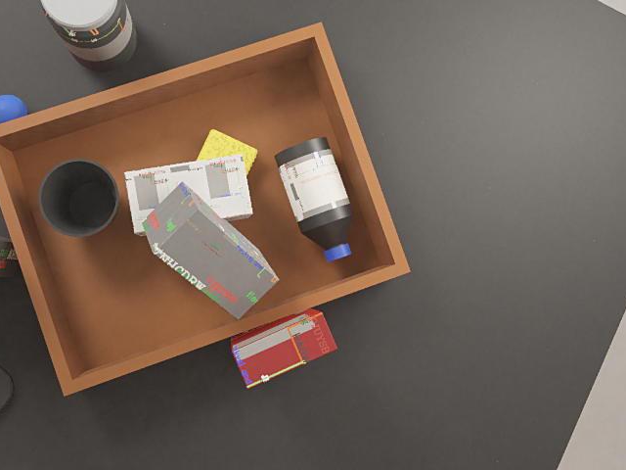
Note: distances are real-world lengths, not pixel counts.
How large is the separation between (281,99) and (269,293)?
23.8 centimetres

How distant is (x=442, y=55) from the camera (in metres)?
0.869

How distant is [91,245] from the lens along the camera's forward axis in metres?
0.796

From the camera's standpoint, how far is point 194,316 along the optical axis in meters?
0.805

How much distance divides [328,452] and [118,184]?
1.337 feet

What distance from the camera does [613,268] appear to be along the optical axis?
2.885 feet

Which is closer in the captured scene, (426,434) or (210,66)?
(210,66)

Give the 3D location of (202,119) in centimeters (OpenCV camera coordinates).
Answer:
(-13.4, -14.0, 82.2)

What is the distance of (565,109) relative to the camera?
885mm

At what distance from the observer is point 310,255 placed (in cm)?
82.8

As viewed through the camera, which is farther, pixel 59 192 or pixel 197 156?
pixel 197 156

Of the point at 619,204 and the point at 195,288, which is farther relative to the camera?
the point at 619,204

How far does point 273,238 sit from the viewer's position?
2.703 feet

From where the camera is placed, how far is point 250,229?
821mm

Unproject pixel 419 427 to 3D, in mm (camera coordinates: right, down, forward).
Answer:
(129, 234, 834)

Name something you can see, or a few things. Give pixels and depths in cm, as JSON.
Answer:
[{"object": "bottle", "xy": [317, 195], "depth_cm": 76.8}, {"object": "box", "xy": [201, 178], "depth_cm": 71.8}, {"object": "cup", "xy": [78, 198], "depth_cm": 79.3}]

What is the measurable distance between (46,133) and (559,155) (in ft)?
2.066

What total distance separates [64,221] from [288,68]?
0.326m
